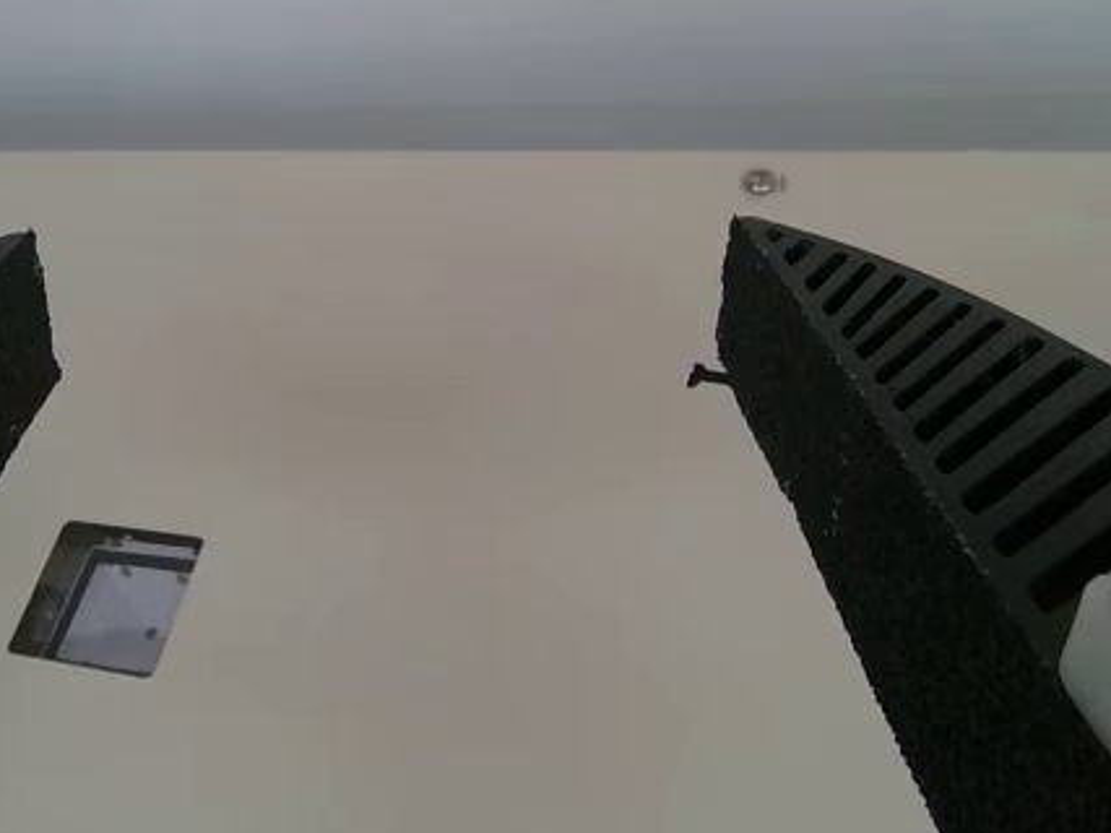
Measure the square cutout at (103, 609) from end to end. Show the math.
Real size: about 5.2 cm
Edges: (92, 668), (119, 527)
Size in pixels = sqrt((119 - 92)^2 + (668 - 527)^2) = 144 px
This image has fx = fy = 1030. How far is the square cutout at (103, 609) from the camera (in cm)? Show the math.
Depth = focal length * real size / size in pixels = 1030 * 5.2 / 144 = 37.2 cm
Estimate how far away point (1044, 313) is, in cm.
35.7
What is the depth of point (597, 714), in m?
0.31
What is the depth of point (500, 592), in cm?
34.1
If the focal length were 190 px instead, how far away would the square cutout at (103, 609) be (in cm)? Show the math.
Depth = focal length * real size / size in pixels = 190 * 5.2 / 144 = 6.9 cm
